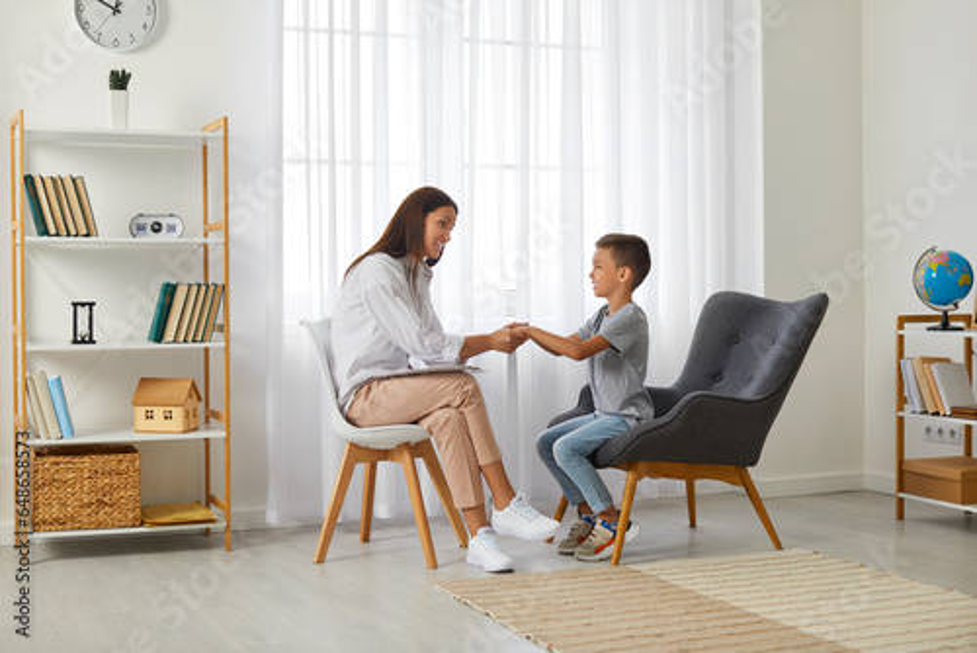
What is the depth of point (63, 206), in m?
3.645
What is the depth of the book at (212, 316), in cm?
379.5
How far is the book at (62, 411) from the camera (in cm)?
361.9
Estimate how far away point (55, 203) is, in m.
3.629
